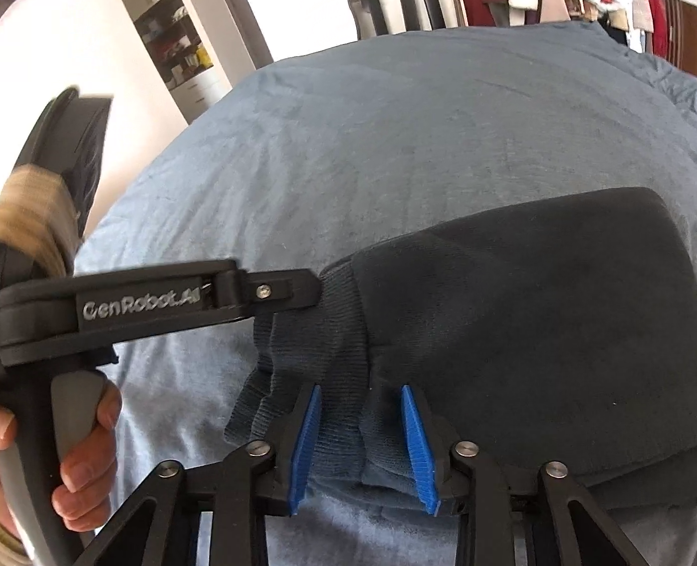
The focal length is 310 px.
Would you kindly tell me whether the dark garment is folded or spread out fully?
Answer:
The dark garment is folded.
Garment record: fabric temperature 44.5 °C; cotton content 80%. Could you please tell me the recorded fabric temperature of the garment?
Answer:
The recorded fabric temperature of the garment is 44.5 °C.
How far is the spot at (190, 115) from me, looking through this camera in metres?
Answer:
2.821
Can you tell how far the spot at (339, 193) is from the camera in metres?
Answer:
0.275
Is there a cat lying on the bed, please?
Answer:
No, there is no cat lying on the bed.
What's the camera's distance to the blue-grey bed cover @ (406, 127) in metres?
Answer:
0.328
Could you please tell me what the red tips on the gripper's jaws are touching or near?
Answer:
The tips are blue, near dark ribbed fabric.
